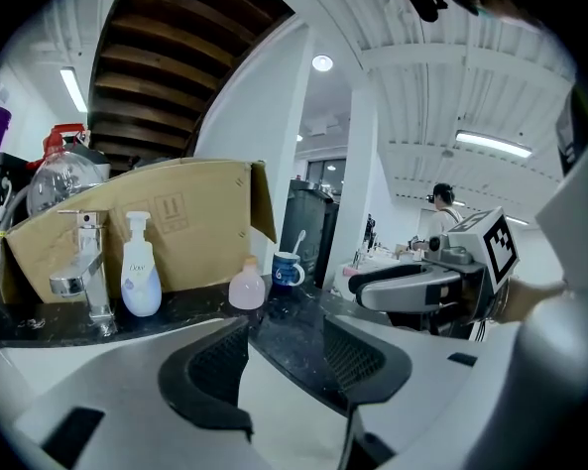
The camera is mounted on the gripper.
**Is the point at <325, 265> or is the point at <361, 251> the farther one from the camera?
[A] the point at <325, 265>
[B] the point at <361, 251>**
A

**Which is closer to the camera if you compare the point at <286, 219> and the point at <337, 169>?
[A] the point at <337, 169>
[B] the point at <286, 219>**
B

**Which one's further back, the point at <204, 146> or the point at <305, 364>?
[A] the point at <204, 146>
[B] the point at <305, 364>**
A

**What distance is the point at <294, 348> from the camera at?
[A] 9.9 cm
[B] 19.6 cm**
B

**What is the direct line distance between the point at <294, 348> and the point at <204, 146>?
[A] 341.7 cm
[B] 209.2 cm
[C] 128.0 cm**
B

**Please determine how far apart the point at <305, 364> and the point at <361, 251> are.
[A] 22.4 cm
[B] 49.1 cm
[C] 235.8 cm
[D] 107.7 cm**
D

